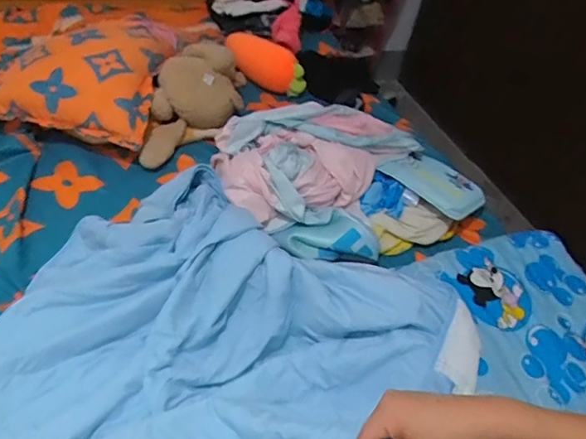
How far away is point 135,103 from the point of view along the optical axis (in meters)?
1.27

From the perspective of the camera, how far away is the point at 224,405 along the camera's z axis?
79.2cm

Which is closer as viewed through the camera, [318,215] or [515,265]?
[515,265]

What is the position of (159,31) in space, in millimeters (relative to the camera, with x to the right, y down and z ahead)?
(-426, -601, 1540)

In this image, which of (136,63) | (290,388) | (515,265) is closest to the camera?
(290,388)

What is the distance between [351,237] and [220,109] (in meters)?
0.52

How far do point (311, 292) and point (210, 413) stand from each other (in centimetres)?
28.2

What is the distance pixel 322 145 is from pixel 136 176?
50.7cm

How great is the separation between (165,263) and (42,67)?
0.65 meters

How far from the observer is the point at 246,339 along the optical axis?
94.9cm

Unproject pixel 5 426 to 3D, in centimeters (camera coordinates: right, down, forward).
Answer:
(-49.1, 35.3, 82.2)

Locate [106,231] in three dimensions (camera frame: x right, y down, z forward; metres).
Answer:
(-0.402, 0.026, 1.038)

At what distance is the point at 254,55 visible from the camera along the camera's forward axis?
5.573 ft

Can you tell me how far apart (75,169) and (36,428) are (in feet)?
2.29

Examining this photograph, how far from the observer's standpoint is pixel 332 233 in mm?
1153

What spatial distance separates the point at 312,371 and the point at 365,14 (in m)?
1.68

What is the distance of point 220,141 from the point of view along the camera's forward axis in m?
1.27

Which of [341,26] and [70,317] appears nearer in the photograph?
[70,317]

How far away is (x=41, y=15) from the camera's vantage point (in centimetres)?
179.4

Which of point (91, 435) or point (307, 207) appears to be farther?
point (307, 207)

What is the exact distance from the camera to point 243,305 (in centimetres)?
99.2

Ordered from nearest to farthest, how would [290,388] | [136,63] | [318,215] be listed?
[290,388] < [318,215] < [136,63]

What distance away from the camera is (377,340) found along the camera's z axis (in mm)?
880
